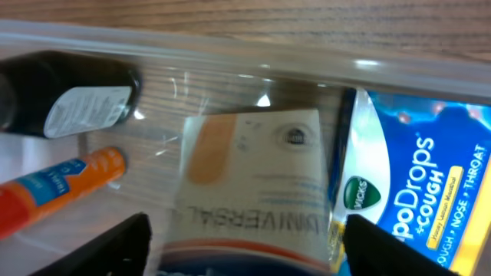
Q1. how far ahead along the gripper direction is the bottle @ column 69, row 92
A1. The approach-axis offset between the TCP and the bottle @ column 69, row 92 is 59 millimetres.

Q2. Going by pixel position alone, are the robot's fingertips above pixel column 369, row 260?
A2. Yes.

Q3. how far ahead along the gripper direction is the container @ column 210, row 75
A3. The approach-axis offset between the TCP and the container @ column 210, row 75 is 107 millimetres.

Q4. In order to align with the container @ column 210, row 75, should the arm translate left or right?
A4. For alignment with the container @ column 210, row 75, the direction of travel is left.

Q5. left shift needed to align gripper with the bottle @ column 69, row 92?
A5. yes

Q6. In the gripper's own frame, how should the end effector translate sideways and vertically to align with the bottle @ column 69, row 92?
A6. Aligning the claw with the bottle @ column 69, row 92 in the end effector's frame takes 95 millimetres to the left and 38 millimetres up.

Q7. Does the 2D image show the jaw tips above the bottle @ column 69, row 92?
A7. No.

